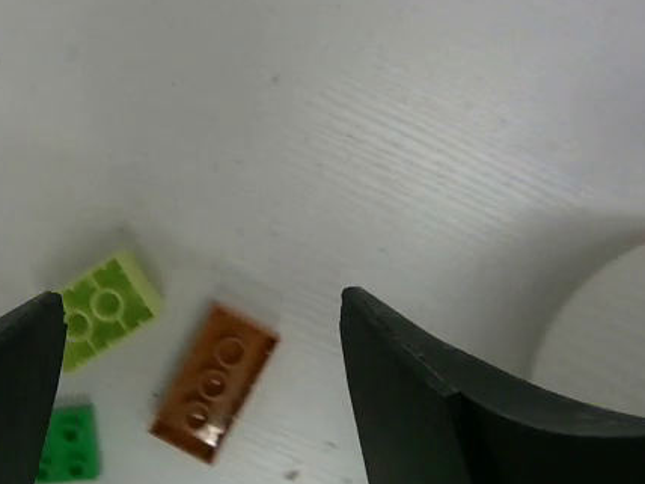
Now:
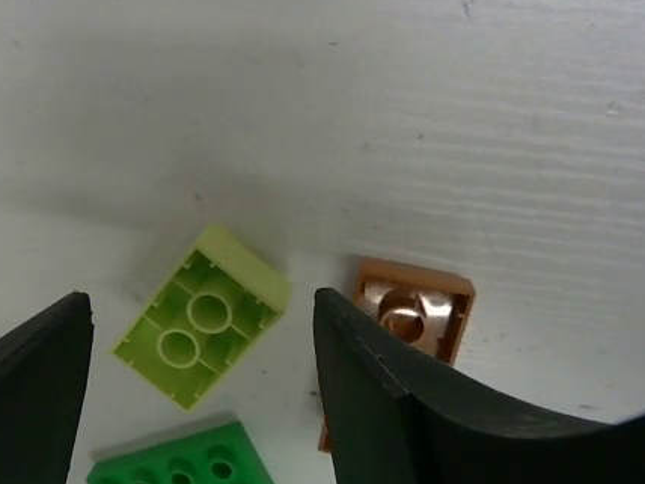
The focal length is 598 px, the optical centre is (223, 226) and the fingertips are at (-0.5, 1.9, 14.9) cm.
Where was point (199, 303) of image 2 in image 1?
[102, 296]
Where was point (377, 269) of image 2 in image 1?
[225, 309]
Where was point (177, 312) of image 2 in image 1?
[84, 299]
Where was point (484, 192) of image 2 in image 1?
[302, 281]
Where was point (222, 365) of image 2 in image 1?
[102, 345]
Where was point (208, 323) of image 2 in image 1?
[103, 313]
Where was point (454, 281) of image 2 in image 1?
[269, 330]
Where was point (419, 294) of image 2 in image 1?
[246, 332]
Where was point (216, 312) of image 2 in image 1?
[110, 307]
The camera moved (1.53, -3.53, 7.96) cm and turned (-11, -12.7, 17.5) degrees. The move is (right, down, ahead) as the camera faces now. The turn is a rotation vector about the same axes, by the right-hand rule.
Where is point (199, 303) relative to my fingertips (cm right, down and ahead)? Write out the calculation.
Same point in image 1: (102, 296)
Lens distortion: small
Without the rotation = (102, 296) rotated by (11, 12.7, -17.5) degrees = (244, 194)
Shift in y = 194 − 303 = -109 px
Pixels from centre = 194 − 226 = -32 px
Depth = (focal length × move down − pixels from centre × move ahead) ÷ shift = (598 × (-3.53) − (-32) × 7.96) ÷ (-109) = (-2110.94 − (-254.72)) ÷ (-109) = -1856.22 ÷ (-109) = 17.0 cm
Right of the camera = (x − centre x) × depth ÷ focal length = (199 − 223) × 17.0 ÷ 598 = -0.7 cm
Down from the camera = (y − centre y) × depth ÷ focal length = (303 − 226) × 17.0 ÷ 598 = 2.2 cm
From the fingertips = (right, down, depth) − fingertips = (-0.7, 2.2, 17.0) − (-0.5, 1.9, 14.9) = (-0.2, 0.3, 2.1) cm
Is that point where the fingertips would close? no
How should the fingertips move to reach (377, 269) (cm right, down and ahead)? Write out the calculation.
Same point in image 1: (225, 309)
Lens distortion: small
Without the rotation = (225, 309) rotated by (11, 12.7, -17.5) degrees = (366, 171)
Shift in y = 171 − 269 = -98 px
Pixels from centre = 171 − 226 = -55 px
Depth = (focal length × move down − pixels from centre × move ahead) ÷ shift = (598 × (-3.53) − (-55) × 7.96) ÷ (-98) = (-2110.94 − (-437.8)) ÷ (-98) = -1673.14 ÷ (-98) = 17.1 cm
Right of the camera = (x − centre x) × depth ÷ focal length = (377 − 223) × 17.1 ÷ 598 = 4.4 cm
Down from the camera = (y − centre y) × depth ÷ focal length = (269 − 226) × 17.1 ÷ 598 = 1.2 cm
From the fingertips = (right, down, depth) − fingertips = (4.4, 1.2, 17.1) − (-0.5, 1.9, 14.9) = (4.9, -0.7, 2.2) cm
Is that point where the fingertips would close? no
